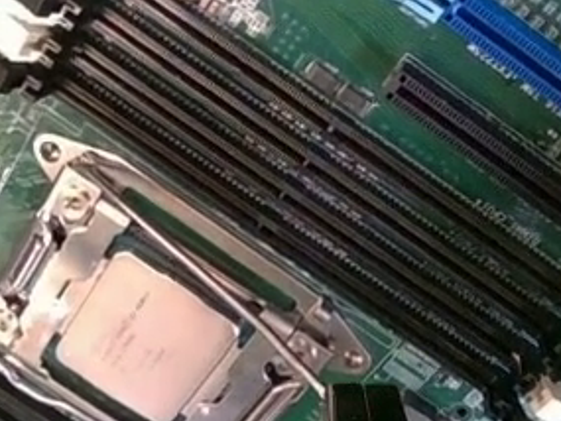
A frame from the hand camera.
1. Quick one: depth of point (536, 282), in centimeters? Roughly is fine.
18cm
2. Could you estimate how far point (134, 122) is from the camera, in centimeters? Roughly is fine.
19cm
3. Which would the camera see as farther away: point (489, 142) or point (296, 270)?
Point (296, 270)
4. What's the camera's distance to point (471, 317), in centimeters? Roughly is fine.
19cm
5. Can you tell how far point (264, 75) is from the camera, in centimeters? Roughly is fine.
17cm
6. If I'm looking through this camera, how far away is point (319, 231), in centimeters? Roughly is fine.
19cm
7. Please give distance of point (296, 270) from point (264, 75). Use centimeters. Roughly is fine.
5cm
